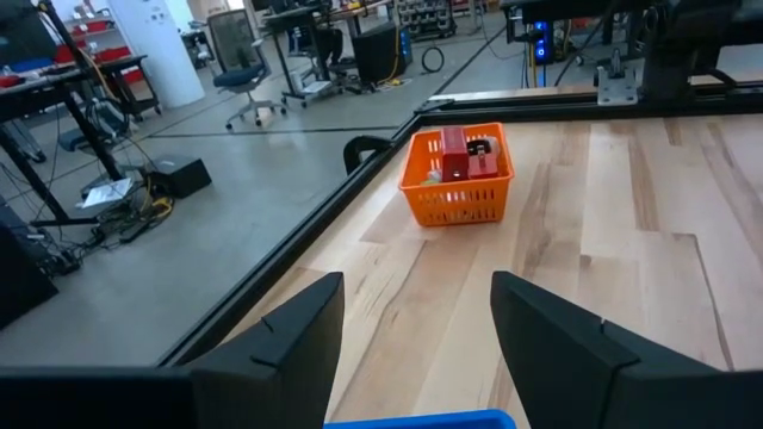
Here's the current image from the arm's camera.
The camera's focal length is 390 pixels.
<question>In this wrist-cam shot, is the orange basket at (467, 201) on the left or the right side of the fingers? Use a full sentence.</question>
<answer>With respect to the fingers, the orange basket at (467, 201) is located on the right.</answer>
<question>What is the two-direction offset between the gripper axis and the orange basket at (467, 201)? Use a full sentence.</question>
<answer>To line the gripper up with the orange basket at (467, 201) in its own frame, it should move 7.2 centimeters right and 6.3 centimeters down.</answer>
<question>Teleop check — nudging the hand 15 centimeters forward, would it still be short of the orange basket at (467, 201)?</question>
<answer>Yes.</answer>
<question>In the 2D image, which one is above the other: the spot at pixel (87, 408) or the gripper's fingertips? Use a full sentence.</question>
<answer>In the 2D image, the gripper's fingertips are above the spot at pixel (87, 408).</answer>
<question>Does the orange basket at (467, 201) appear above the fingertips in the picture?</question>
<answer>Yes.</answer>
